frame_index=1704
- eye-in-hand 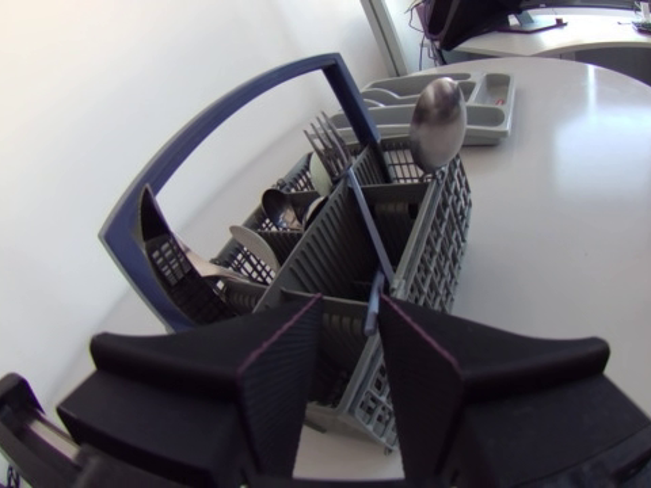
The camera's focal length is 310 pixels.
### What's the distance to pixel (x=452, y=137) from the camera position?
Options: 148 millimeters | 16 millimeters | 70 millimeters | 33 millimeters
148 millimeters

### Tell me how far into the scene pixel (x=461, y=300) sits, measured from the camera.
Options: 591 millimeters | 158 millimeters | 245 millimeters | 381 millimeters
245 millimeters

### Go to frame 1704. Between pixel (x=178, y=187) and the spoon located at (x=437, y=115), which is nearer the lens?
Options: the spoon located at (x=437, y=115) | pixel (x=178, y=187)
the spoon located at (x=437, y=115)

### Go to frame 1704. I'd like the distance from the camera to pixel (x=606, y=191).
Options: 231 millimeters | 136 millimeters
231 millimeters

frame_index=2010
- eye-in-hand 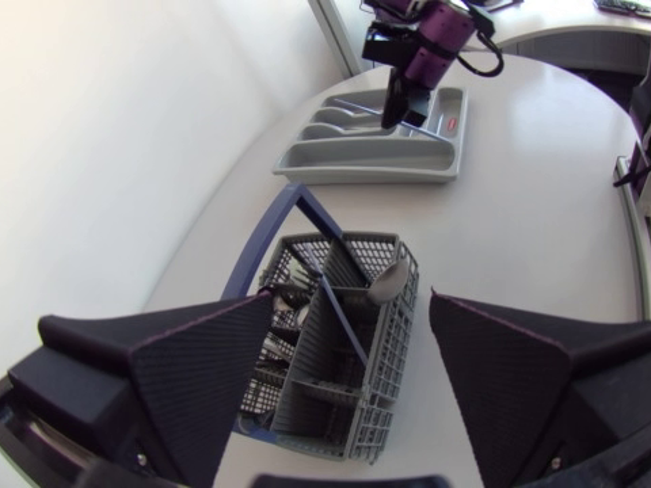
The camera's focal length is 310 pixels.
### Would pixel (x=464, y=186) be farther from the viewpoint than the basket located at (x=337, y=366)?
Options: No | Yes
Yes

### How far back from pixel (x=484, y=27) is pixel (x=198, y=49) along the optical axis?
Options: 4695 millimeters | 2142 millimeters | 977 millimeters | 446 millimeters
446 millimeters

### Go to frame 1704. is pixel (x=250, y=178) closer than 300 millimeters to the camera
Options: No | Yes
No

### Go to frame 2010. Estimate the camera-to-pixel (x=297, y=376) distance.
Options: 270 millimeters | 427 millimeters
270 millimeters

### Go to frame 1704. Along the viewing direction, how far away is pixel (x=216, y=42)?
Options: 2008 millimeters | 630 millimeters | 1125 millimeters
630 millimeters

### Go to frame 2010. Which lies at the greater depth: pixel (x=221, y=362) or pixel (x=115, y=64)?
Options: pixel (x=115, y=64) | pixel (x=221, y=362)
pixel (x=115, y=64)

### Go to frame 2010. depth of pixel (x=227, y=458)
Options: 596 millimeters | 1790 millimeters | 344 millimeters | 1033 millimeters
344 millimeters

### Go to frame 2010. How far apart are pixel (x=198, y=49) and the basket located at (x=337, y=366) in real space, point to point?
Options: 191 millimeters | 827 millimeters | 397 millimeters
827 millimeters

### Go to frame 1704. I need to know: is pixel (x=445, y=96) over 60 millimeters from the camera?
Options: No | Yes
Yes

